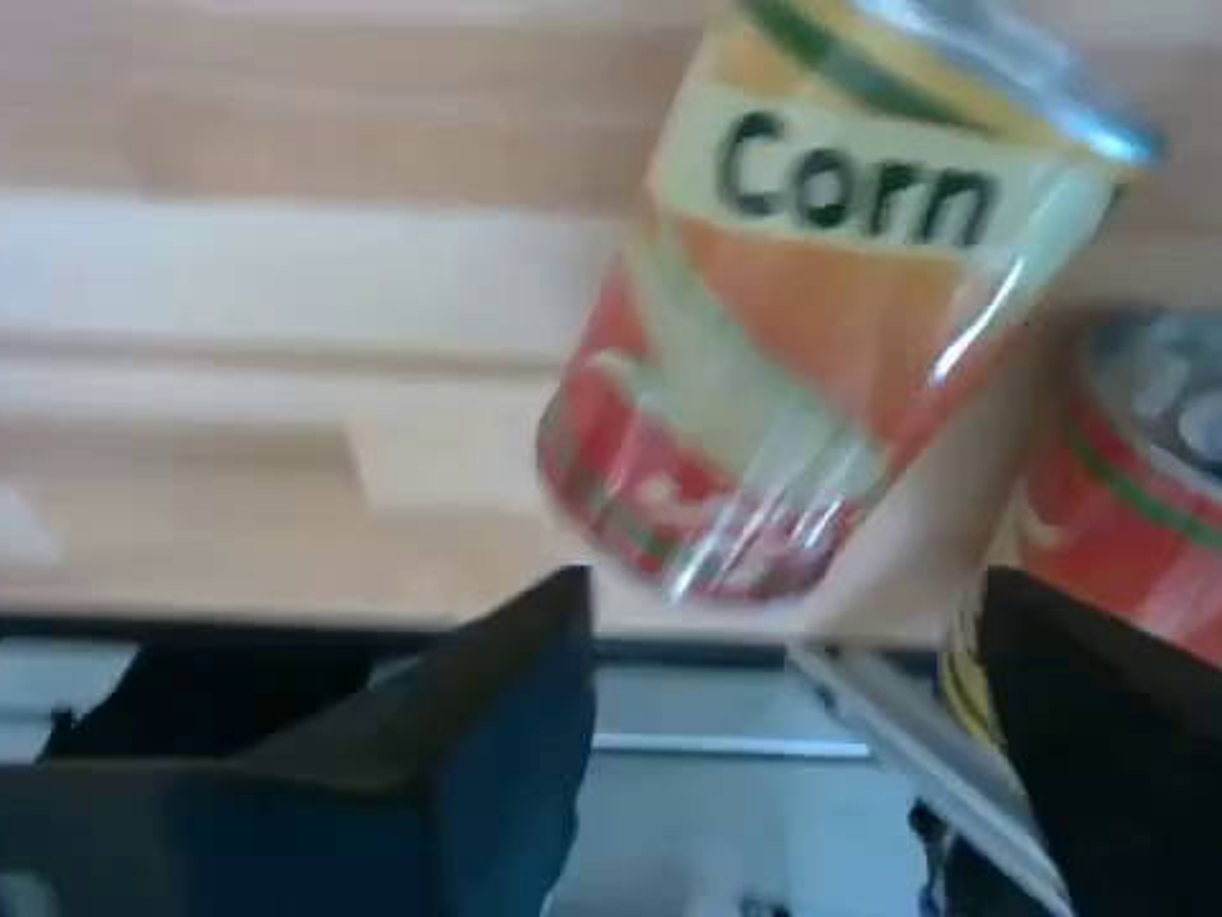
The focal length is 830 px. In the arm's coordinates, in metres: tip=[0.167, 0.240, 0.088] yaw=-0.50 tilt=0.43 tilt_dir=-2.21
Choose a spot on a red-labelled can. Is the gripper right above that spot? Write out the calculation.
Red-labelled can: pixel (1213, 485)
Going straight down, the gripper lands at: (793, 418)
Gap right in the picture ~ 0.079 m
Gap up in the picture ~ -0.019 m
Picture right, in the arm's axes = (cos(yaw), sin(yaw)) = (cos(-0.50), sin(-0.50)) = (0.878, -0.479)
Picture up, in the arm's axes = (-sin(yaw), cos(yaw)) = (0.479, 0.878)
Move = gap right * picture right + gap up * picture up = 0.079 * (0.878, -0.479) + (-0.019) * (0.479, 0.878) = (0.060, -0.055) m
Goal = tip + move = (0.167, 0.240) + (0.060, -0.055) = (0.227, 0.185) m
Length of the move = sqrt(0.060**2 + (-0.055)**2) = 0.081 m
Lined up (within 0.02 m)? 0.081 >= 0.02, so no
